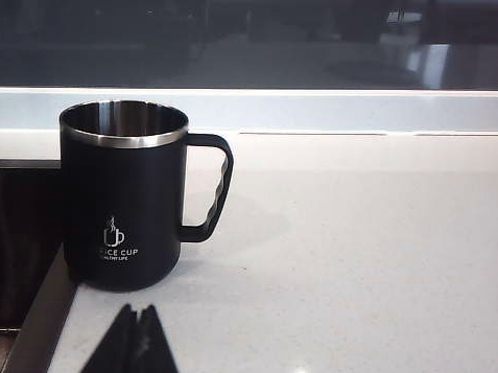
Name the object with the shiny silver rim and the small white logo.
a black mug
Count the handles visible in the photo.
There is one handle.
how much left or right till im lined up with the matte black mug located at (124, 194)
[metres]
0.031 meters to the left.
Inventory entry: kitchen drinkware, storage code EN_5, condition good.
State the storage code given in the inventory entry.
EN_5
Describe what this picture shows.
A black mug with a metallic rim stands on a white countertop near a dark edge on the left, with a dark glossy panel behind it.
